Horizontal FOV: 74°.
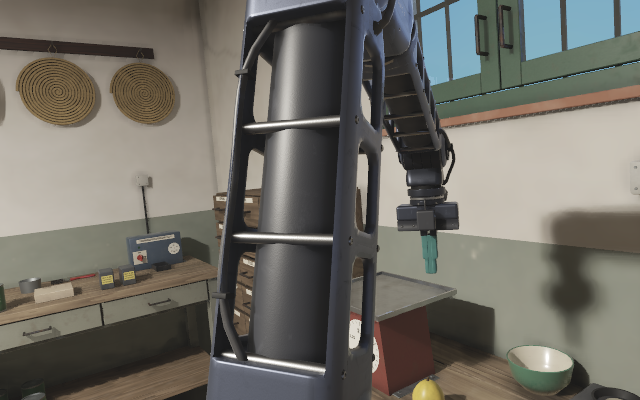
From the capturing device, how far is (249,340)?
0.947ft

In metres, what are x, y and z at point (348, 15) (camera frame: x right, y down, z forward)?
(0.019, -0.123, 0.284)

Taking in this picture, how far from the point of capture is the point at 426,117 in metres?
0.623

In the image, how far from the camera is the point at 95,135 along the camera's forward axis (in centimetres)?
259.0

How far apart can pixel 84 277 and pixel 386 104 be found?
240.8cm

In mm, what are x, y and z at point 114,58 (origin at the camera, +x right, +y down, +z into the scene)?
(-1273, -877, 2638)

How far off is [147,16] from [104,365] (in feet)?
7.287

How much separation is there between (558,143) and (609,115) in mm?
123

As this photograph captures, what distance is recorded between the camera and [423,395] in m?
0.961

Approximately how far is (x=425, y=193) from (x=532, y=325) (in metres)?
0.630

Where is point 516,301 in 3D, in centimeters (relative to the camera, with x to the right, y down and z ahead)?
(54.1, 27.9, 117.1)

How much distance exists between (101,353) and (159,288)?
821mm

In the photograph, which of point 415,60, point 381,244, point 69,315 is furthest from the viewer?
point 69,315

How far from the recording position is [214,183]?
3.007m

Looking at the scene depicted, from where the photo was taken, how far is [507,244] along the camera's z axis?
1175 mm

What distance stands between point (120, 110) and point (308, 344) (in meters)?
2.735

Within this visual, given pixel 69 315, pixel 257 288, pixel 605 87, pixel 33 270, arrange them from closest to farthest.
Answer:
pixel 257 288 < pixel 605 87 < pixel 69 315 < pixel 33 270

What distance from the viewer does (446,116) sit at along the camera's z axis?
1.359 m

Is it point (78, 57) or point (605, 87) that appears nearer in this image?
point (605, 87)

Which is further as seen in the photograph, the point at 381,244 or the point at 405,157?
the point at 381,244

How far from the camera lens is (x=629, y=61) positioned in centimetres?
93.2

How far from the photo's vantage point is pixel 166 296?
7.381ft
